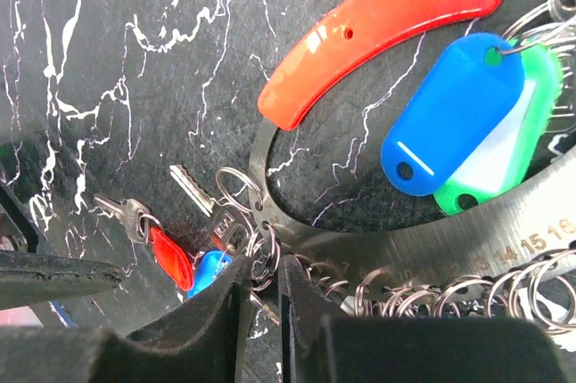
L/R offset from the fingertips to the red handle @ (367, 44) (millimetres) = 32 right
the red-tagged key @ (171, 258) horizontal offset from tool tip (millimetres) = 47 left
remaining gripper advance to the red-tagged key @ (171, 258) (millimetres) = 26
